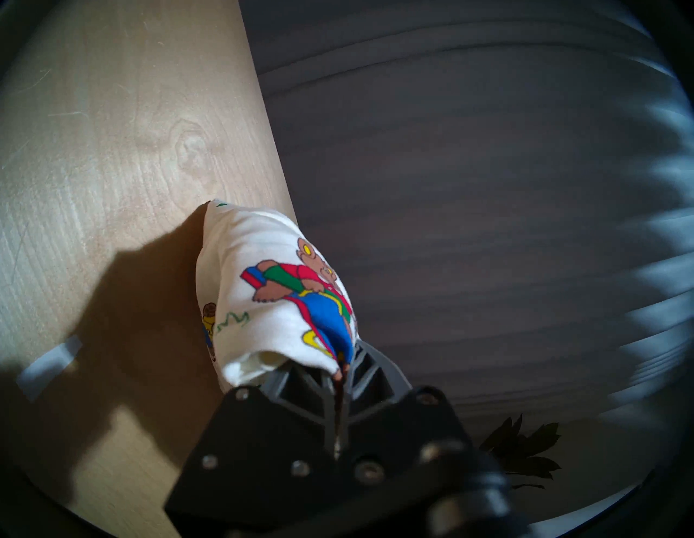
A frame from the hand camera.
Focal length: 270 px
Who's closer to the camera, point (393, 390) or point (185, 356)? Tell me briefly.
Pretty sure it's point (393, 390).

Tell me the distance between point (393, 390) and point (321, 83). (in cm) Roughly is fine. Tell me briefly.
It's about 89cm.

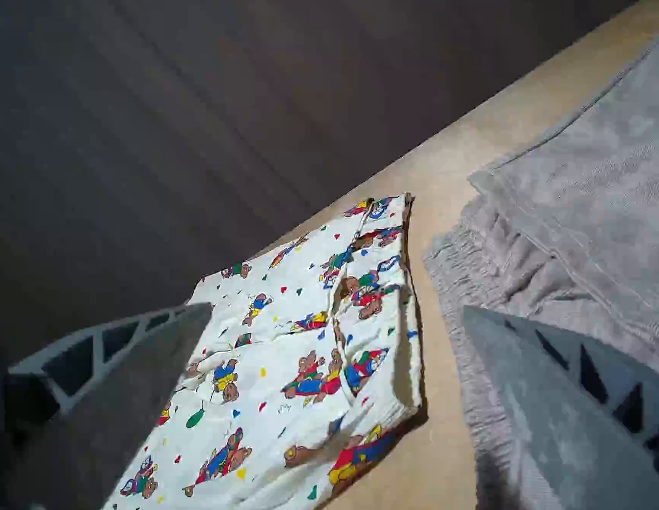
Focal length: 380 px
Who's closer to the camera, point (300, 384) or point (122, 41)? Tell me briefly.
Pretty sure it's point (300, 384).

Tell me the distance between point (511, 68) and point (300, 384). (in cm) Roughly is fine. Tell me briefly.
It's about 88cm.

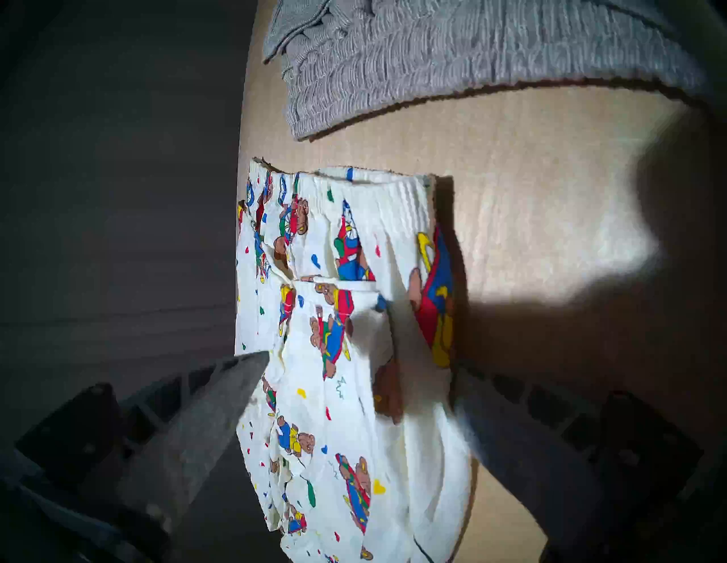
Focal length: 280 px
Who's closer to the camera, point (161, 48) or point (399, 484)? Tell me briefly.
Pretty sure it's point (399, 484).

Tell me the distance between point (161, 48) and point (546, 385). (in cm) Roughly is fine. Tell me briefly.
It's about 97cm.

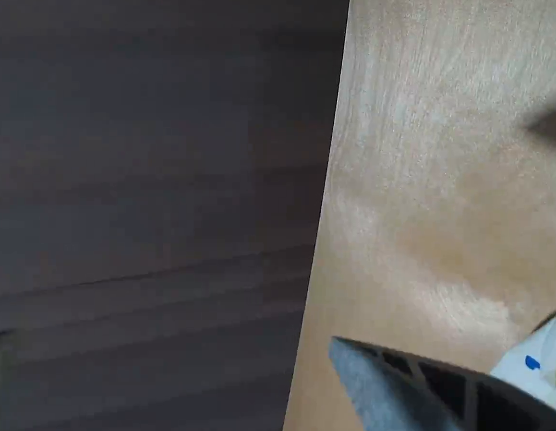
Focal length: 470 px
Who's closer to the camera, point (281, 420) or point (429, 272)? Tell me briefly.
Pretty sure it's point (429, 272).

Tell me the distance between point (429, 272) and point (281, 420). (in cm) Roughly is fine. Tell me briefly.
It's about 111cm.

